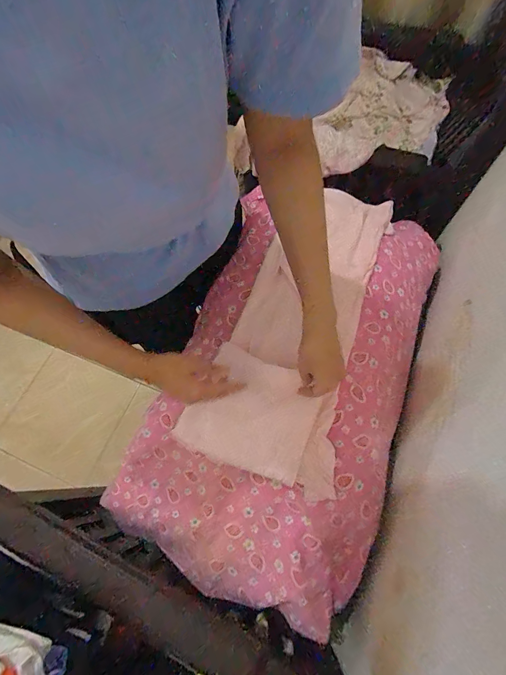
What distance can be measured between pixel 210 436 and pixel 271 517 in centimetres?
16.9

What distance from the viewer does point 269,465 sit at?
0.474 m

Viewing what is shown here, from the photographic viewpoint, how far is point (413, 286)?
2.087 ft

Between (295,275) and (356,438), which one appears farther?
(356,438)

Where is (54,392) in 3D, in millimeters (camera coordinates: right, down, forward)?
(-926, 254, 1487)

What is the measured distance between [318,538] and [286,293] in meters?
0.404

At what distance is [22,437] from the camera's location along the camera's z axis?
4.317 ft

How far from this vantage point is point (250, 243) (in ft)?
2.270

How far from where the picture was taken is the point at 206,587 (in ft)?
1.808

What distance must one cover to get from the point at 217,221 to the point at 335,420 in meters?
0.383

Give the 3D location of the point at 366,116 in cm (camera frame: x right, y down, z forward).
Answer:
(38.2, -74.4, 107.6)

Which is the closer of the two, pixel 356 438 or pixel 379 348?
pixel 356 438

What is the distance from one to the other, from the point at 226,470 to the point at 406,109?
48.54 inches

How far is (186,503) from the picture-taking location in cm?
55.6

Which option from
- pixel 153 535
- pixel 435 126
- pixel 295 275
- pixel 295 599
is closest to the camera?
pixel 295 275

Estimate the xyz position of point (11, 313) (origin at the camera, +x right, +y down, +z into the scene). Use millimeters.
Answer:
(-287, -28, 380)

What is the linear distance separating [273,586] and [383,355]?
0.415 metres

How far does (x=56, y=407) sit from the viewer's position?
146.0 centimetres

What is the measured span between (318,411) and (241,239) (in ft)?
1.377

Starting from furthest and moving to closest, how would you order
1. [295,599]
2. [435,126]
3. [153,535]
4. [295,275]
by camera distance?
1. [435,126]
2. [153,535]
3. [295,599]
4. [295,275]

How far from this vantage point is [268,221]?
0.685m

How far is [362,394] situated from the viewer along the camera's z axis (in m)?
0.535

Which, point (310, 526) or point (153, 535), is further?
point (153, 535)
